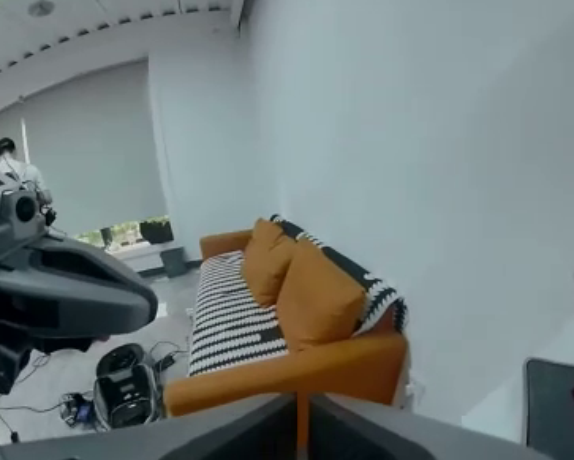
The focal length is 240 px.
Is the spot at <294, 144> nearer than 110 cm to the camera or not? No.
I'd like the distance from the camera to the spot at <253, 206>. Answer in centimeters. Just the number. 283.5
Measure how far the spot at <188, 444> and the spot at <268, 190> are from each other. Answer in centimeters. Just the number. 237.4
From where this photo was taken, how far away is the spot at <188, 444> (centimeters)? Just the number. 4.9
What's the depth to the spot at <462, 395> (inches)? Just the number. 14.9
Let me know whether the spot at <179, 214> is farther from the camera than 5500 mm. No.
